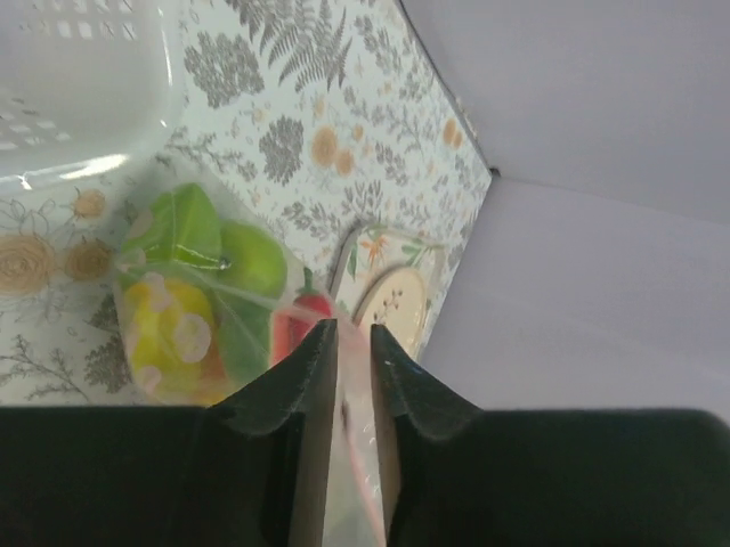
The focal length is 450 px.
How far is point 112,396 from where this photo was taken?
0.35 m

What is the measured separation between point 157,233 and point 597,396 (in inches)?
30.52

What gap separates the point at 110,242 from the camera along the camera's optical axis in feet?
1.02

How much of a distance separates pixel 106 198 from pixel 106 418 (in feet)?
1.02

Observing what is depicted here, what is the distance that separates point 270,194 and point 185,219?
0.15 meters

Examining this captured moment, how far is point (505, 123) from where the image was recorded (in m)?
0.71

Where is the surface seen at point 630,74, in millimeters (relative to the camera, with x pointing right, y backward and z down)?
(307, -494, -227)

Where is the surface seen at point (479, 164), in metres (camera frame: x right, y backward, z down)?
(0.227, -0.820, -0.208)

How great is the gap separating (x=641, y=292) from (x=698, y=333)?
104 mm

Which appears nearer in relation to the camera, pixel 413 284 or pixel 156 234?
pixel 156 234

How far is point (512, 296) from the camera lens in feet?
2.86

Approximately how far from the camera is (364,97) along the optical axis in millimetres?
489

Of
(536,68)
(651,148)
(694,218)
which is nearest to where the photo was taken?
(536,68)

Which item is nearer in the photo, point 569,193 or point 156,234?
point 156,234

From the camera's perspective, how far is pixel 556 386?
0.81m

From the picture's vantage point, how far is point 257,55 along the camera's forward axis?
1.183 ft

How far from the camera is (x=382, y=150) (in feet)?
1.80
